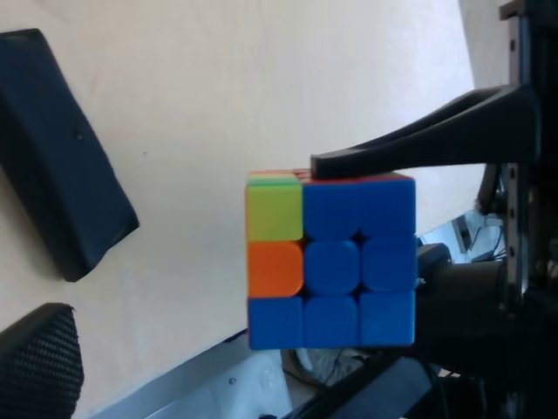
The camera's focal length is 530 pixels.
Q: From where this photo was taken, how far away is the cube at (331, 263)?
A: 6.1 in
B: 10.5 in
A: A
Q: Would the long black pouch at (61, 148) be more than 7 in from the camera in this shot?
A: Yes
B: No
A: A
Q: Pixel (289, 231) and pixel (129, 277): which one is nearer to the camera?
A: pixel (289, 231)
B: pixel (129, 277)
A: A
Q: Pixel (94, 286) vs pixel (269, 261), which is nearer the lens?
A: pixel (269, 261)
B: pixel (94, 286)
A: A
